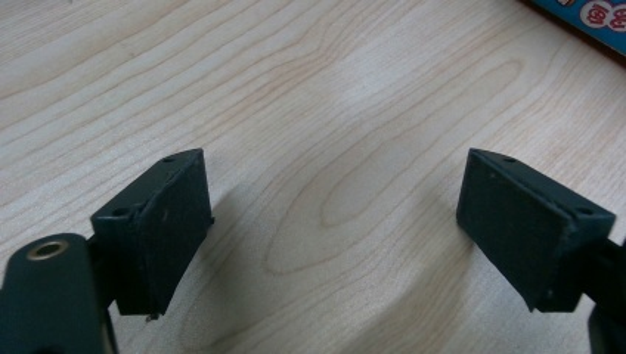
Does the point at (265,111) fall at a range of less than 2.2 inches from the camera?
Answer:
no
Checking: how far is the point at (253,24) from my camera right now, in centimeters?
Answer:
13.6
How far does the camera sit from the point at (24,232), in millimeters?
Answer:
98
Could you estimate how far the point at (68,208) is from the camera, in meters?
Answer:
0.101
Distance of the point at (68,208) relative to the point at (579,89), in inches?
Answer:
7.4
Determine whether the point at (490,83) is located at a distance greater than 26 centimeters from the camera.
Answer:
no
